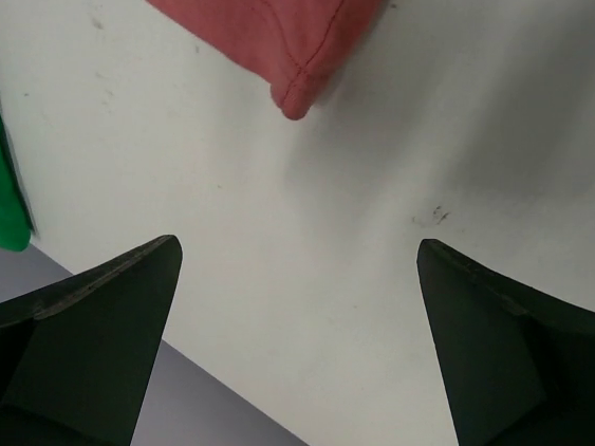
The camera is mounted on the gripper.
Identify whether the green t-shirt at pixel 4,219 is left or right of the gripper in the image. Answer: left
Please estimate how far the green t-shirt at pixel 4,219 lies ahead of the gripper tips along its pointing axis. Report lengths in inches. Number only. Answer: 4.8
